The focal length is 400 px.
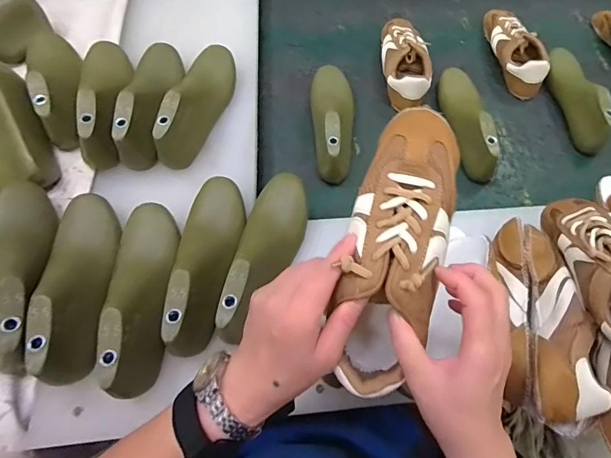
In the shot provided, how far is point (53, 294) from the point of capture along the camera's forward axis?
1.573 ft

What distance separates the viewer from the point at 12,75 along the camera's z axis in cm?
61.9

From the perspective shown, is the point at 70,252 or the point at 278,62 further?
the point at 278,62

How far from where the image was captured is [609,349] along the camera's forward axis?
15.80 inches

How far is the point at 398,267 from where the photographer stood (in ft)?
0.93

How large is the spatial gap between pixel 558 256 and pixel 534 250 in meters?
0.03

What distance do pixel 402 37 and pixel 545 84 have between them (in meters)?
0.28

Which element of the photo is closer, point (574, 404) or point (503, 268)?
point (574, 404)

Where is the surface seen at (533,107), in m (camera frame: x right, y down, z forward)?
(0.430, -0.229, 0.694)

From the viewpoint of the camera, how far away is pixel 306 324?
27.6 centimetres

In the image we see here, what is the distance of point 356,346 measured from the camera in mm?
361

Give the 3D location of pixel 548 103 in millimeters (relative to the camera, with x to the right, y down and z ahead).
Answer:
(455, -233, 684)

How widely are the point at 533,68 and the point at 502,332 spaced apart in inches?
23.10

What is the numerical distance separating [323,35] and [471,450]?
0.74 meters

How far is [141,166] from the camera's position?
0.61 m

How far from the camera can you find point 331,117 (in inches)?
23.80

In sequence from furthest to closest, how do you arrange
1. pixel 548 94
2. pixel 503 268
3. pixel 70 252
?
pixel 548 94 → pixel 70 252 → pixel 503 268

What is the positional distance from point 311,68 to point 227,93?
0.631 ft

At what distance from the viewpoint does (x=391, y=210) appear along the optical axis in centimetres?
29.7

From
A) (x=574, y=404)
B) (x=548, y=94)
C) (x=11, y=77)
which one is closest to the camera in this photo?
(x=574, y=404)

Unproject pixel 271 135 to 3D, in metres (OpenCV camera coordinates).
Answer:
(-0.057, -0.165, 0.701)

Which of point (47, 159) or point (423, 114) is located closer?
point (423, 114)

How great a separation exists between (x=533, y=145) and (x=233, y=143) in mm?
525
